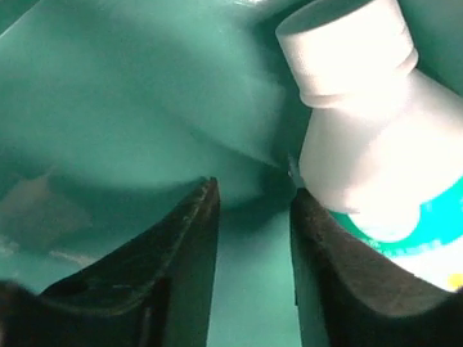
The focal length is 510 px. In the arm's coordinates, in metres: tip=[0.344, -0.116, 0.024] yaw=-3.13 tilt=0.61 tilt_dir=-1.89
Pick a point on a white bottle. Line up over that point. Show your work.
White bottle: at (391, 161)
Going straight down, the gripper lands at: (251, 195)
Error right in the image: about 0.024 m
Error up in the image: about 0.023 m
Image right, in the arm's axes = (cos(yaw), sin(yaw)) = (cos(-3.13), sin(-3.13)) = (-1.000, -0.012)
Image up, in the arm's axes = (-sin(yaw), cos(yaw)) = (0.012, -1.000)
Move = error right * image right + error up * image up = 0.024 * (-1.000, -0.012) + 0.023 * (0.012, -1.000) = (-0.024, -0.023) m
Goal = tip + move = (0.344, -0.116) + (-0.024, -0.023) = (0.320, -0.139) m
Length of the move = sqrt((-0.024)^2 + (-0.023)^2) = 0.033 m
Lined up before moving (within 0.02 m)? 0.033 >= 0.02, so no
